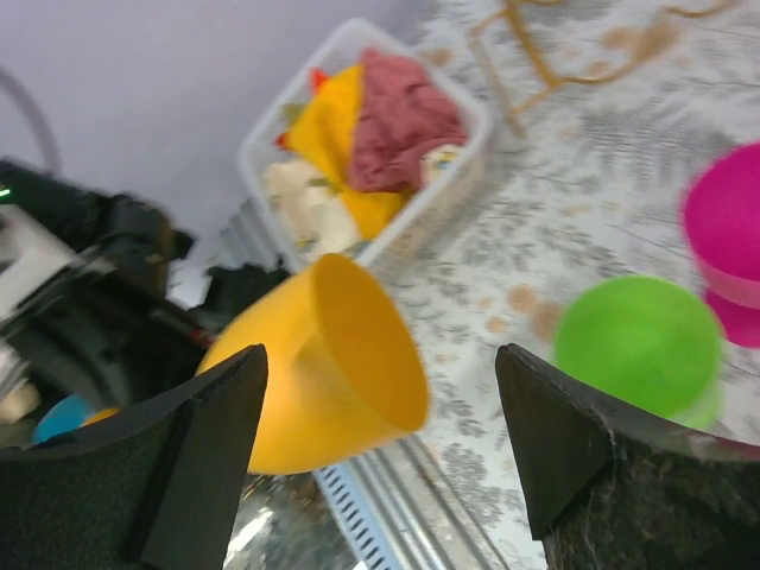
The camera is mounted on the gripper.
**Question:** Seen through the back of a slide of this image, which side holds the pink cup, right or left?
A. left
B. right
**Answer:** A

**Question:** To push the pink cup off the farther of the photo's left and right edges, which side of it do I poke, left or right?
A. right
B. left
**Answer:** A

